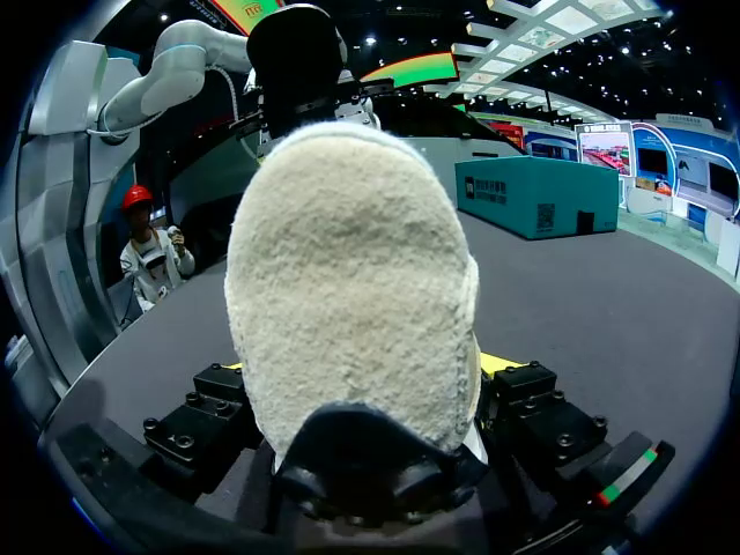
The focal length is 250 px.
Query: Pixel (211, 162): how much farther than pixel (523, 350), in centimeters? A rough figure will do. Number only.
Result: 213
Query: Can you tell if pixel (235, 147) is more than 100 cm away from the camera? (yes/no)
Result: Yes.
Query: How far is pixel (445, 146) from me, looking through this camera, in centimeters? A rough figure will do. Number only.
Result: 231
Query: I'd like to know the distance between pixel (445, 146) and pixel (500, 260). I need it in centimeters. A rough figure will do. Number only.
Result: 247
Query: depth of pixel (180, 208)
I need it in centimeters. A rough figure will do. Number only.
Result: 238
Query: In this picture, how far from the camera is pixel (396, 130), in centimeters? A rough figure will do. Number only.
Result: 232
